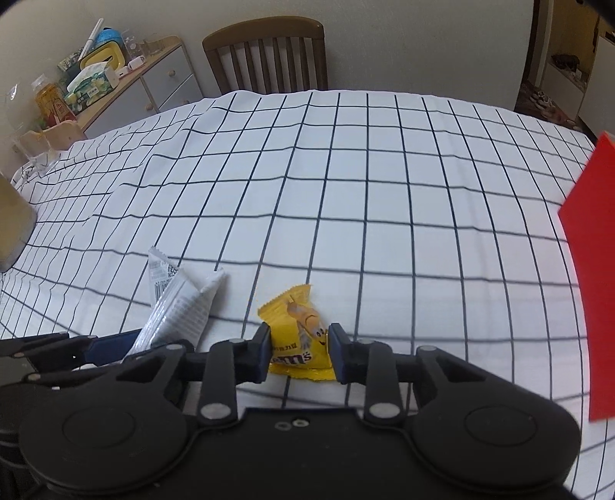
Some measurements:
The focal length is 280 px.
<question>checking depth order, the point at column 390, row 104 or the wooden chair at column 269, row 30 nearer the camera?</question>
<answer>That would be the point at column 390, row 104.</answer>
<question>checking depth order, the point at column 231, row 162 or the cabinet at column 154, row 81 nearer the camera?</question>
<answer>That would be the point at column 231, row 162.</answer>
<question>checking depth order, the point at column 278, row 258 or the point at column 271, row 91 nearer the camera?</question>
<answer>That would be the point at column 278, row 258.</answer>
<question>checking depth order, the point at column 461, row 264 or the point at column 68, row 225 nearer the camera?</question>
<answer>That would be the point at column 461, row 264.</answer>
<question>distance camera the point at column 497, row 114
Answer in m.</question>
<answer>It's about 0.285 metres away.</answer>
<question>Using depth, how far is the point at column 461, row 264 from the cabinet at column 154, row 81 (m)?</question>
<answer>Just about 0.930 metres.</answer>
